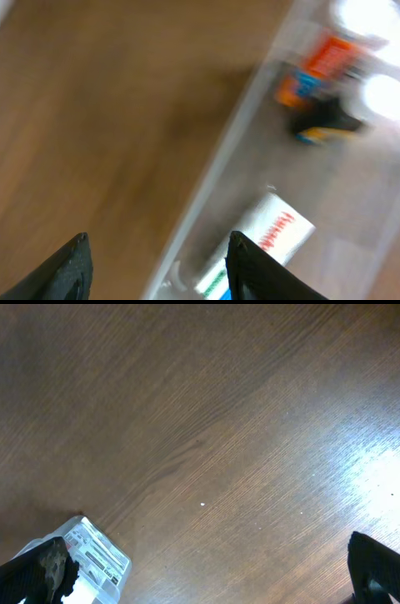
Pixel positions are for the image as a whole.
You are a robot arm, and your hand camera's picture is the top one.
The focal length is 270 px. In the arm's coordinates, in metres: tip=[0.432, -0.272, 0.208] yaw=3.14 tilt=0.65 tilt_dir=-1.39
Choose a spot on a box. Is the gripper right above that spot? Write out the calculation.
Box: at (270, 237)
Going straight down, the gripper lands at: (186, 214)
Offset right in the picture ≈ 0.082 m
Offset up in the picture ≈ -0.020 m
Picture right, in the arm's axes = (cos(yaw), sin(yaw)) = (cos(3.14), sin(3.14)) = (-1.000, 0.002)
Picture up, in the arm's axes = (-sin(yaw), cos(yaw)) = (-0.002, -1.000)
Move = offset right × picture right + offset up × picture up = 0.082 × (-1.000, 0.002) + (-0.020) × (-0.002, -1.000) = (-0.082, 0.020) m
New position = tip + move = (0.432, -0.272) + (-0.082, 0.020) = (0.350, -0.252) m
Length of the move = √((-0.082)² + 0.020²) = 0.084 m
Lined up (within 0.02 m)? 0.084 ≥ 0.02, so no
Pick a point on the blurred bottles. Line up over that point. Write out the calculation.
Blurred bottles: at (319, 75)
Going straight down, the gripper lands at: (186, 214)
Offset right in the picture ≈ 0.120 m
Offset up in the picture ≈ 0.123 m
Picture right, in the arm's axes = (cos(yaw), sin(yaw)) = (cos(3.14), sin(3.14)) = (-1.000, 0.002)
Picture up, in the arm's axes = (-sin(yaw), cos(yaw)) = (-0.002, -1.000)
Move = offset right × picture right + offset up × picture up = 0.120 × (-1.000, 0.002) + 0.123 × (-0.002, -1.000) = (-0.120, -0.123) m
New position = tip + move = (0.432, -0.272) + (-0.120, -0.123) = (0.312, -0.395) m
Length of the move = √((-0.120)² + (-0.123)²) = 0.172 m
Lined up before the move (within 0.02 m)? 0.172 ≥ 0.02, so no
